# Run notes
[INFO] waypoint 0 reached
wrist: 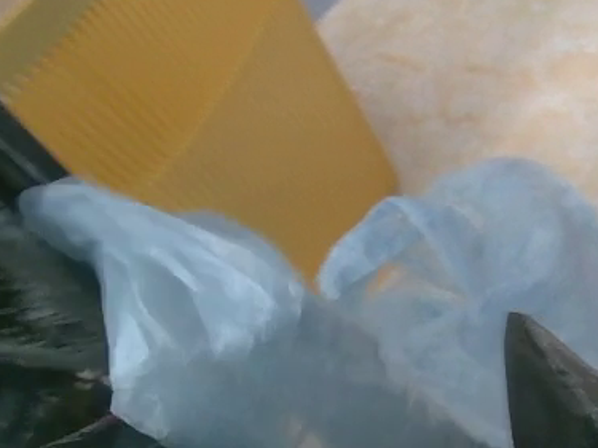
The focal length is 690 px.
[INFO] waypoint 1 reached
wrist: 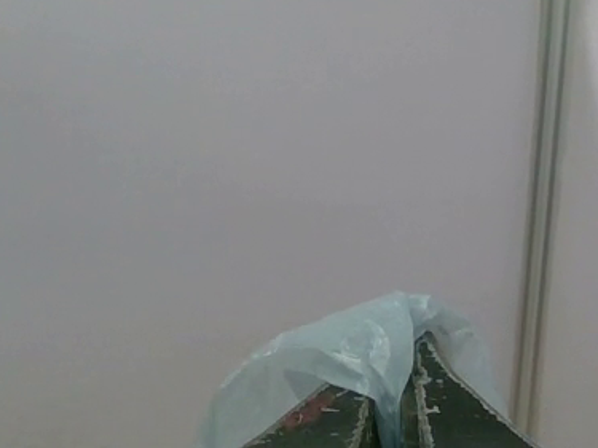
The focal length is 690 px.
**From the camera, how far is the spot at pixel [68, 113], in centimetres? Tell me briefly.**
Close to 65.1 centimetres.

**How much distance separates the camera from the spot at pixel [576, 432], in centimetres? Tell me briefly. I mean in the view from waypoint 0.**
Approximately 8.1 centimetres.

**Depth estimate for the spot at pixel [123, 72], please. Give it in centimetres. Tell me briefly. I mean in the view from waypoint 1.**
66.1 centimetres from the camera.

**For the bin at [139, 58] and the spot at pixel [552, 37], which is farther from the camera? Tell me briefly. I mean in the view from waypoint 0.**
The spot at pixel [552, 37], by depth.

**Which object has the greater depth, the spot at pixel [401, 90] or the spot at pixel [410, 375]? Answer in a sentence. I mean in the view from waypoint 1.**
The spot at pixel [401, 90], it's more distant.

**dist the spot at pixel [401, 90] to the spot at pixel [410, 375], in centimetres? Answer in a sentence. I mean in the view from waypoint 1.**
I'd say 69.3 centimetres.

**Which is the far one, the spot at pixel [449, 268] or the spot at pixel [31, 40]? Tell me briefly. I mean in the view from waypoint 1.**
Farther: the spot at pixel [449, 268]

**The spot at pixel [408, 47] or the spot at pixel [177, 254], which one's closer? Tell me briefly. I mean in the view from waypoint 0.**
The spot at pixel [177, 254], by the look of it.

